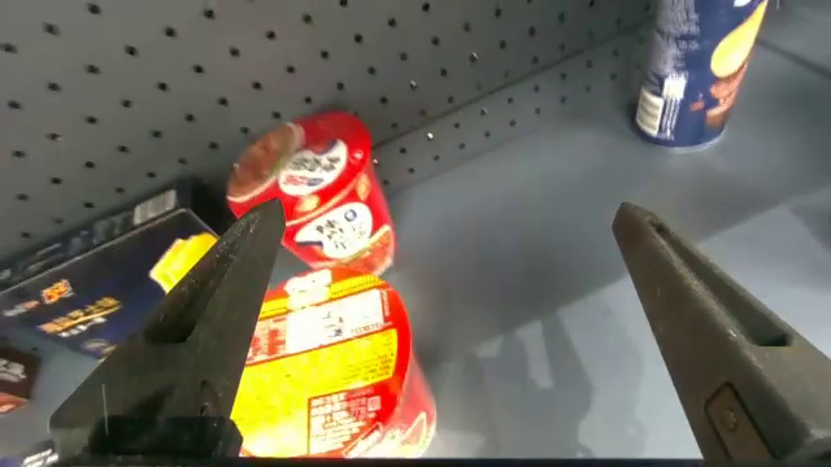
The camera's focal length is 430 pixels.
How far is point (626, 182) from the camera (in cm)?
32.3
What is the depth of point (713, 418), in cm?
8.2
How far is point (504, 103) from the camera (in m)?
0.352
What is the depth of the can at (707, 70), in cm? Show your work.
Actual span ≈ 5.8 cm
Edges: (651, 59), (741, 78)
Apparent span = √((741 − 651)² + (78 − 59)²) = 92 px
Distance = focal length × actual span / apparent span = 430 × 5.8 / 92 = 27.1 cm
